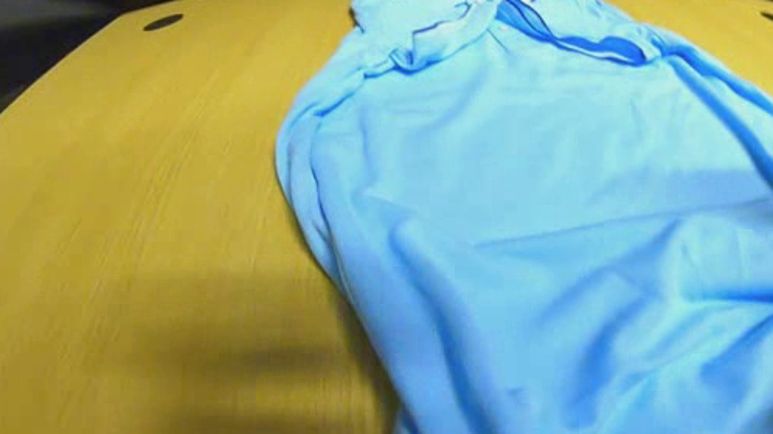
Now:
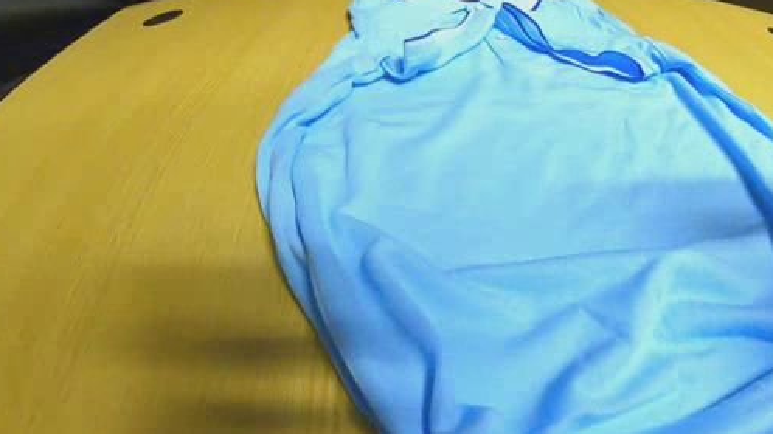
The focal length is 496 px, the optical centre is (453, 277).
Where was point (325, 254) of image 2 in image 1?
[350, 234]
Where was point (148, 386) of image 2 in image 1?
[173, 377]
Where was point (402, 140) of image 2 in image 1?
[417, 126]
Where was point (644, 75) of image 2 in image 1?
[646, 59]
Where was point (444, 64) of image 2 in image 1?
[451, 54]
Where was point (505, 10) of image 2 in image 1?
[506, 1]
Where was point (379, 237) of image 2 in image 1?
[405, 215]
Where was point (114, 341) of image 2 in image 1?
[138, 332]
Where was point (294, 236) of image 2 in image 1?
[318, 218]
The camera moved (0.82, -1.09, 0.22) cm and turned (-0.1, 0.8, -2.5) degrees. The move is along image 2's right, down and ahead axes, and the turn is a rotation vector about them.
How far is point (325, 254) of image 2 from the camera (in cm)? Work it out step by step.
In image 1: (350, 234)
Lens distortion: small
With the camera's turn undone = (350, 234) rotated by (0.1, -0.8, 2.5) degrees = (345, 228)
Parallax in y = 228 − 254 = -26 px
Pixels from centre = 228 − 277 = -49 px
Depth = (focal length × move down − pixels from centre × move ahead) ÷ parallax = (496 × (-1.09) − (-49) × 0.22) ÷ (-26) = (-540.64 − (-10.78)) ÷ (-26) = -529.86 ÷ (-26) = 20.4 cm
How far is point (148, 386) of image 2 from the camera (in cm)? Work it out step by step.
In image 1: (173, 377)
Lens distortion: too large to triangulate
Depth ≈ 16.4 cm
